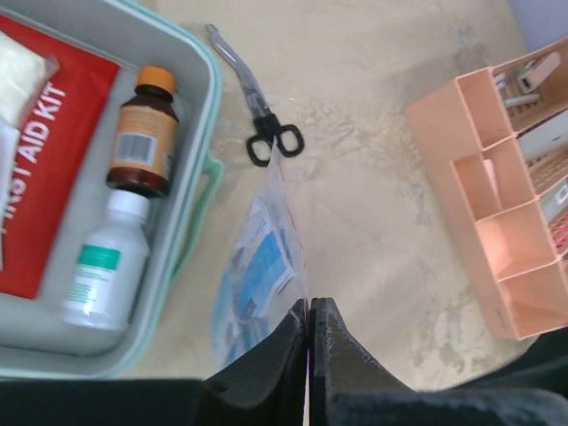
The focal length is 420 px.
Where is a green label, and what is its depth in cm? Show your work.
Pixel: (97, 256)
Edge pixels: (80, 254), (118, 260)
Span in the image = √((118 - 80)² + (260 - 254)²) = 38 px
Physical span ≈ 2.5 cm
Depth = focal length · physical span / span in the image = 420 · 2.5 / 38 = 27.6 cm
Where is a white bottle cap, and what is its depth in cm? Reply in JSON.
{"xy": [128, 203], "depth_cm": 30.0}
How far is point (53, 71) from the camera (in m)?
0.297
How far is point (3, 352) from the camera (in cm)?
26.9
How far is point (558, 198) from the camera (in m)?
0.573
